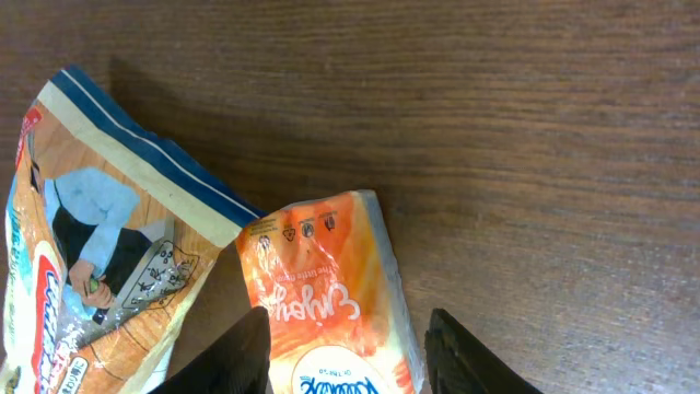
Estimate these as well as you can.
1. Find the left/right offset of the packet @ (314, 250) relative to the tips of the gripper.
left by 0.011 meters
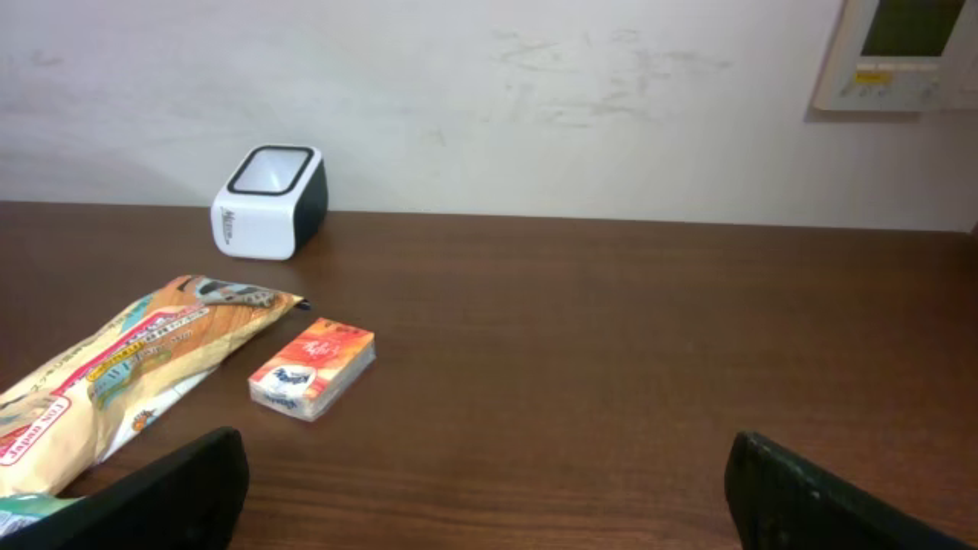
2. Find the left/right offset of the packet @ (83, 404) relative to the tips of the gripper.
left by 0.230 meters
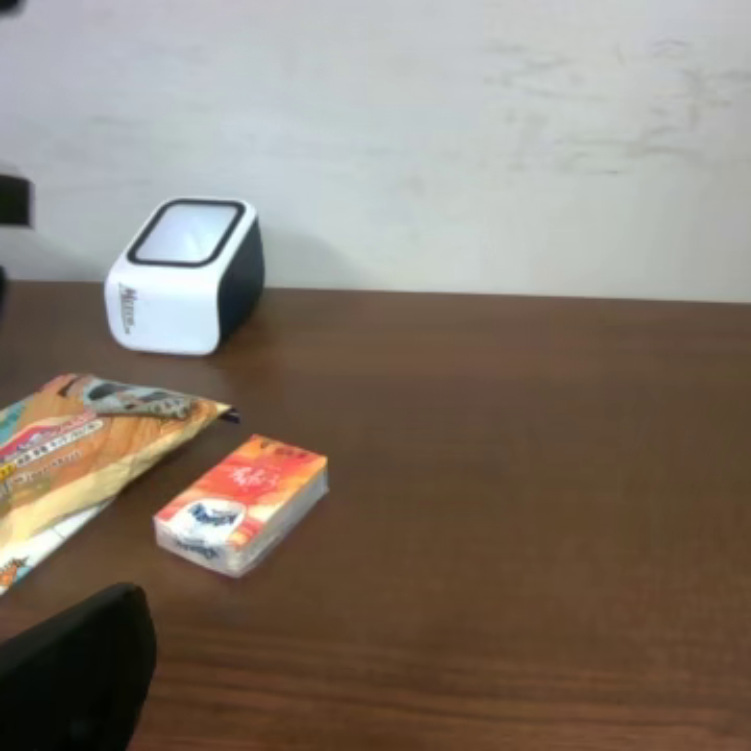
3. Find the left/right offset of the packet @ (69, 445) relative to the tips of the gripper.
left by 0.210 meters
